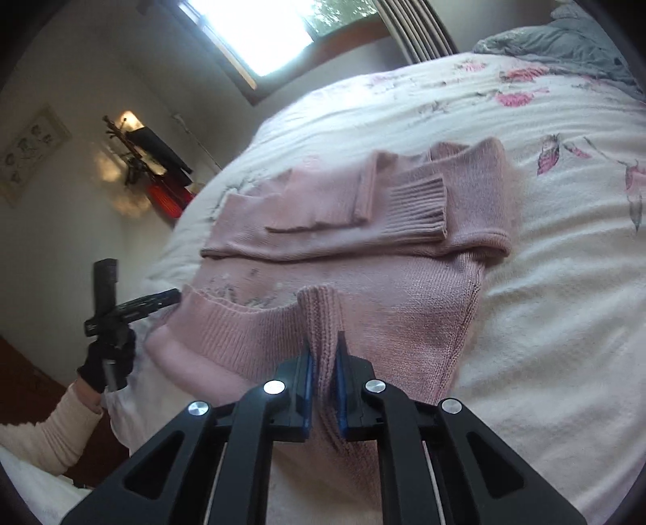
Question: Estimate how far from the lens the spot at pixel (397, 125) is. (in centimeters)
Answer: 40 cm.

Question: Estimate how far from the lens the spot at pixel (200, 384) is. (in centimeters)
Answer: 25 cm.

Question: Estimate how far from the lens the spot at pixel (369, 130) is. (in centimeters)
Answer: 45 cm.

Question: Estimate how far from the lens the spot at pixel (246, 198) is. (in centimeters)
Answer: 46 cm.

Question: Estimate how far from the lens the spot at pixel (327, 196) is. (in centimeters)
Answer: 34 cm.

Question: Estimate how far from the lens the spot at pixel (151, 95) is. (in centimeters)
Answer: 167 cm.

